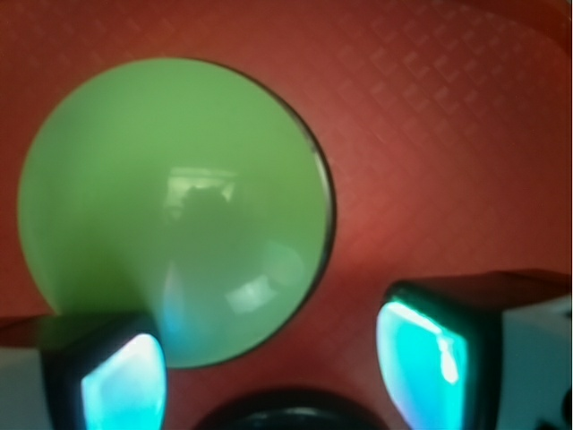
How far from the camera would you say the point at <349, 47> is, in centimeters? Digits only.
9.7

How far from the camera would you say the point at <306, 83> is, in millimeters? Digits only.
95

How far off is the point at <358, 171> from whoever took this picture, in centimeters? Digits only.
9.8

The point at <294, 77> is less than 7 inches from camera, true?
yes

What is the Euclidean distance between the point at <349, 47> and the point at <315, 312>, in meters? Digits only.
0.089

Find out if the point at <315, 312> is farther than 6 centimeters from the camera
yes

